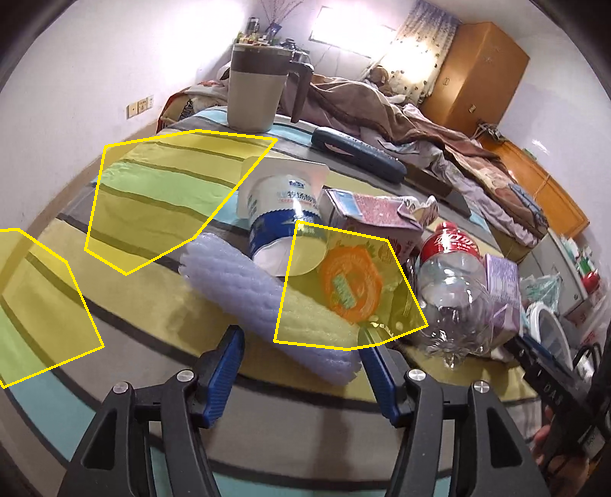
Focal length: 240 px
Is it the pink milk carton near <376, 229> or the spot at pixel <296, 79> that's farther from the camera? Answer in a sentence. I think the spot at pixel <296, 79>.
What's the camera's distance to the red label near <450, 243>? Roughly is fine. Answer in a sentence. The depth is 6 inches.
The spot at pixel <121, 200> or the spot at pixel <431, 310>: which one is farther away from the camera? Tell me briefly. Probably the spot at pixel <121, 200>.
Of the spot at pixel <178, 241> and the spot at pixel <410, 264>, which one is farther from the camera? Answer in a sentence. I think the spot at pixel <410, 264>.
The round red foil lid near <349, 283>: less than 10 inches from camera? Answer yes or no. yes
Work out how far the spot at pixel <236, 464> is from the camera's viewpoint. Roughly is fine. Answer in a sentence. I'd estimate 3 inches.
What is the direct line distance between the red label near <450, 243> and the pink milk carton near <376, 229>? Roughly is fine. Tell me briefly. Estimated: 3 inches.
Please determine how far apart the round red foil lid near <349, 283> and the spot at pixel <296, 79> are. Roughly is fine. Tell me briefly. Looks like 29 inches.
